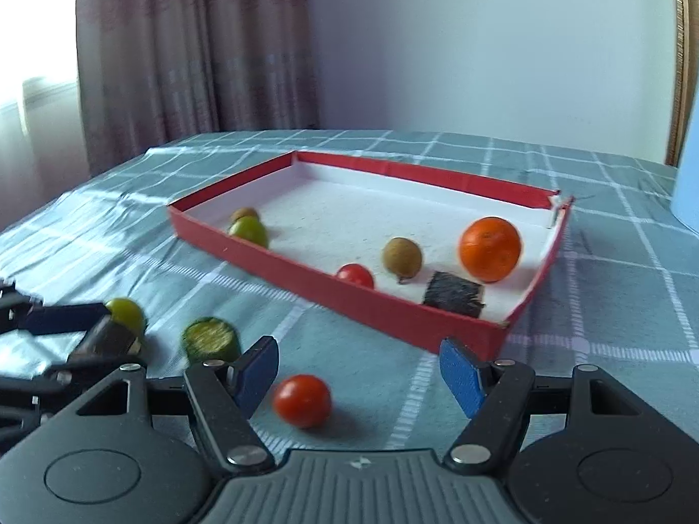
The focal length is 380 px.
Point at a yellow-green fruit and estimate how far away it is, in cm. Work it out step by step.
Pixel: (402, 256)
Edge pixels: (388, 242), (417, 273)
Span in pixels = sqrt((417 - 388)**2 + (273 - 242)**2) = 42 px
Real span ~ 2.9 cm
Distance from the camera = focal length * real span / span in pixels = 380 * 2.9 / 42 = 26.2 cm
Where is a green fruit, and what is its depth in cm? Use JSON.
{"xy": [249, 229], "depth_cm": 29.0}
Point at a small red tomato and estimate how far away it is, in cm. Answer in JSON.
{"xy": [302, 401], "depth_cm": 16.2}
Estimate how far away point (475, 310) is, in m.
0.19
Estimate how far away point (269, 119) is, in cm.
130.8
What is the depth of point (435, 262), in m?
0.28
